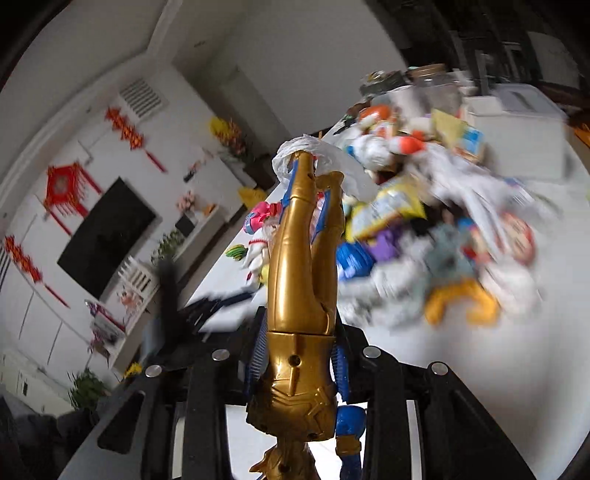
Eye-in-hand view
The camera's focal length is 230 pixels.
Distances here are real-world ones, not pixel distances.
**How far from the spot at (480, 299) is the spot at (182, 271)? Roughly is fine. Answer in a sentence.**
Going straight from the spot at (182, 271) to the spot at (480, 299) covers 2.7m.

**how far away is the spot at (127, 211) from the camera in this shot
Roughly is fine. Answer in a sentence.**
In this image, the depth of the spot at (127, 211) is roughly 1.9m.

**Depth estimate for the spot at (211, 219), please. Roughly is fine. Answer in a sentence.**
Along the camera's viewing axis, the spot at (211, 219) is 2.6m out.

